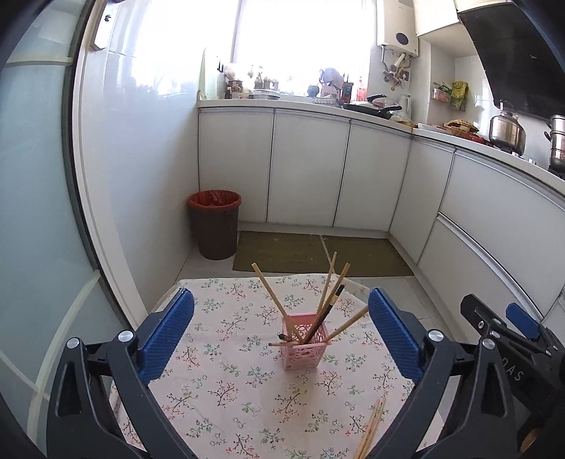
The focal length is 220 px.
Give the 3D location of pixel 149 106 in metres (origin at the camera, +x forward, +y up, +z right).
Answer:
(0.514, 0.397, -0.425)

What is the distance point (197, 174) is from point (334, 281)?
3.053ft

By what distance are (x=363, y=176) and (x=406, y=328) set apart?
1201 mm

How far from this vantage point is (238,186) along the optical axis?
1165mm

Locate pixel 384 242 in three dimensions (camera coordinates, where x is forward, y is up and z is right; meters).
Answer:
(1.347, -0.078, 0.682)

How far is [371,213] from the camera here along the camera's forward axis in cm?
127.1

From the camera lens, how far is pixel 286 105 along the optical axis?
948 millimetres

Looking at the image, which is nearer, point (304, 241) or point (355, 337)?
point (355, 337)

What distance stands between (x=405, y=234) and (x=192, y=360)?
1218 millimetres

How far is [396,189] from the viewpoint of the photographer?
46.67 inches

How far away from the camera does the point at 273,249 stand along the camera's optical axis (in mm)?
1186

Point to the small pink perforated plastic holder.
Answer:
(304, 341)

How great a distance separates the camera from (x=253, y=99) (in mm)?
927

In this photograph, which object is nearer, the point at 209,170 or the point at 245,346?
the point at 245,346

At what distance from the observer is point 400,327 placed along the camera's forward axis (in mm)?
77

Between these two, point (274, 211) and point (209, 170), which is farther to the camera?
point (274, 211)

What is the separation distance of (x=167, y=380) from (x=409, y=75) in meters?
2.228

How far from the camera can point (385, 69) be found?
122.9cm
